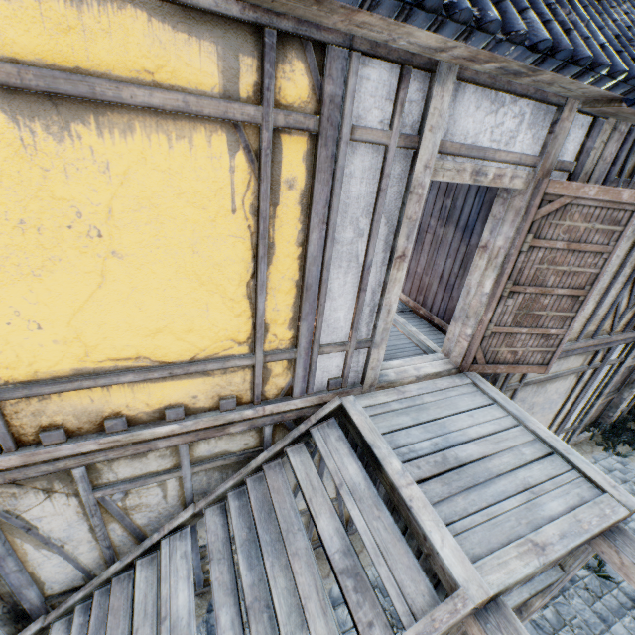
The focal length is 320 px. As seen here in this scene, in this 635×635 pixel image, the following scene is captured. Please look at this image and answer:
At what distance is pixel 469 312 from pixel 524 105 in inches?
78.7

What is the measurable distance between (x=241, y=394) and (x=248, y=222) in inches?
60.4

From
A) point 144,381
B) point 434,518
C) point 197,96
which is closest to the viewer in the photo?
point 197,96

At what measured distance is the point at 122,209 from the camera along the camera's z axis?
1.87 m

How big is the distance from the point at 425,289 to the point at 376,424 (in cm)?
299

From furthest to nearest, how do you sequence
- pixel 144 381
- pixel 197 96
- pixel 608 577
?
1. pixel 608 577
2. pixel 144 381
3. pixel 197 96

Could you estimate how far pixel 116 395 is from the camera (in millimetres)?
2416

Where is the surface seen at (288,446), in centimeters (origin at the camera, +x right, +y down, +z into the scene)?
(-29, 129, 316)

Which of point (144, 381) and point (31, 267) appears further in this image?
point (144, 381)

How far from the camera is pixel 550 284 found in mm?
3418

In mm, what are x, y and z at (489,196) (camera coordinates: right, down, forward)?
(2211, -1548, 4078)

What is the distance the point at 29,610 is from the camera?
121 inches

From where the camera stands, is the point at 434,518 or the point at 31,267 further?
the point at 434,518

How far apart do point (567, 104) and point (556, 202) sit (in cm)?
79

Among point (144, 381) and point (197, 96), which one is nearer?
point (197, 96)

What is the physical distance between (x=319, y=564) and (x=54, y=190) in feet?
17.5

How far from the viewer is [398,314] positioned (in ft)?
17.9

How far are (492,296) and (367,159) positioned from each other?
2124mm

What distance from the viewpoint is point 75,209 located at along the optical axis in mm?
1781

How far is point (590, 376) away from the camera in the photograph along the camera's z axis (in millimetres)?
5816

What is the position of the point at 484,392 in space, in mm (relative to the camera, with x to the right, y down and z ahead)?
(1905, 853, 3617)

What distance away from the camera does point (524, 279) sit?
3.34 m

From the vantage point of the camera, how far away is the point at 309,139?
2.07 m
